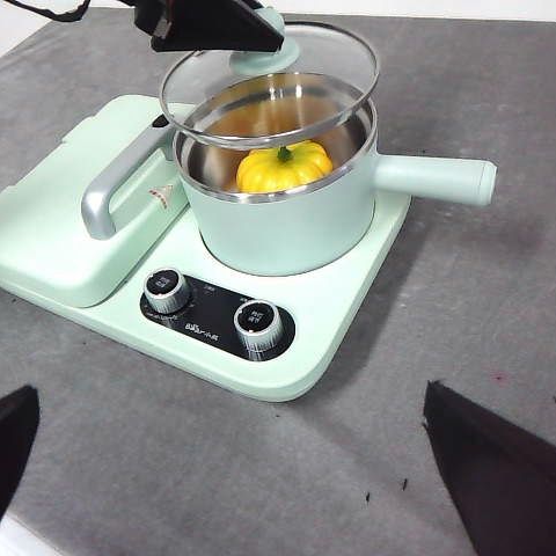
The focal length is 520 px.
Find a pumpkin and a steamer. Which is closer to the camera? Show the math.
Pumpkin: pixel (283, 168), depth ≈ 42.9 cm
Steamer: pixel (279, 232), depth ≈ 37.9 cm
Comparison: 37.9 < 42.9
Answer: steamer
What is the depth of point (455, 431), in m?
0.106
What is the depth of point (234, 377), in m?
0.369
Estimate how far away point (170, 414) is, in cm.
42.0
